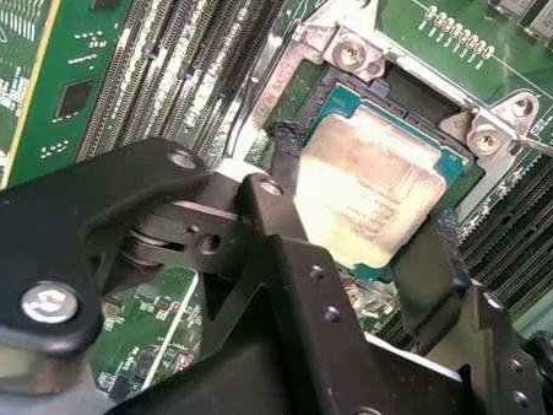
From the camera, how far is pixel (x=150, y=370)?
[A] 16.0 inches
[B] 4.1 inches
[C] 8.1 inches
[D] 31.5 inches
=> [C] 8.1 inches
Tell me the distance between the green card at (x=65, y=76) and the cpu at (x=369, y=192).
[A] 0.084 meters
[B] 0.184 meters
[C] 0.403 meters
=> [A] 0.084 meters
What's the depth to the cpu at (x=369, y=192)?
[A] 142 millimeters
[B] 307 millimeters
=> [A] 142 millimeters
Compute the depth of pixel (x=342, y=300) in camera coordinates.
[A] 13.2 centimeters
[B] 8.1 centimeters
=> [B] 8.1 centimeters
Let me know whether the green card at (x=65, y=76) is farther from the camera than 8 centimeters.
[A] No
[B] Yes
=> [B] Yes
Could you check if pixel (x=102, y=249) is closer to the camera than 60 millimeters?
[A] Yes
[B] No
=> [B] No
